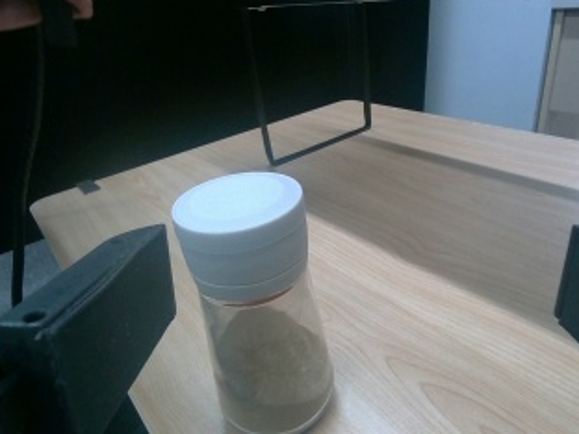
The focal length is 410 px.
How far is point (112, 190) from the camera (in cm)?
65.6
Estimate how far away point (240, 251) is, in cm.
19.7
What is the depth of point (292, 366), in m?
0.235
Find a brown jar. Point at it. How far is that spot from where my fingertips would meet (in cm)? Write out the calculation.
Where the fingertips would meet: pixel (360, 235), depth ≈ 11.2 cm
Brown jar: pixel (255, 295), depth ≈ 21.0 cm
Forward = object depth - fingertip depth = 21.0 - 11.2 = 9.8 cm
Right of the fingertips ≈ -4.7 cm
Down from the fingertips ≈ 3.7 cm
Straight-line distance = sqrt(forward^2 + right^2 + down^2) = sqrt(9.8^2 + (-4.7)^2 + 3.7^2) = 11.5 cm
